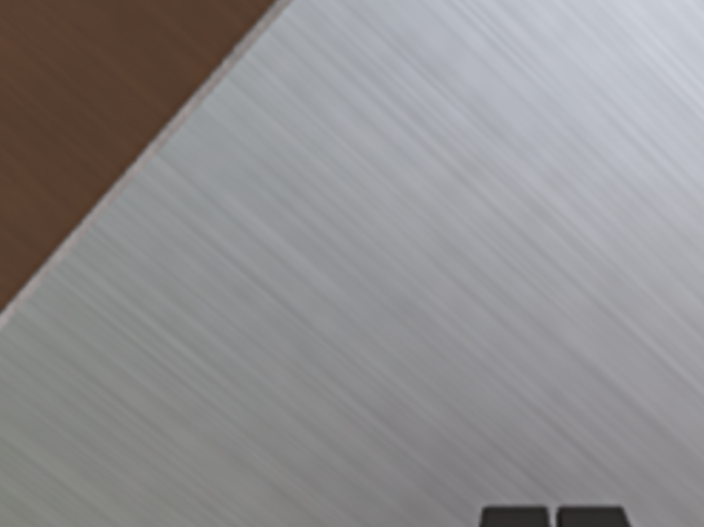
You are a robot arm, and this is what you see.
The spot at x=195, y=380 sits 29.2cm from the camera.
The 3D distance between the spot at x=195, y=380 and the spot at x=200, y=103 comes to 6.2cm.
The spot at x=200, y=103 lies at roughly 26.9cm from the camera.
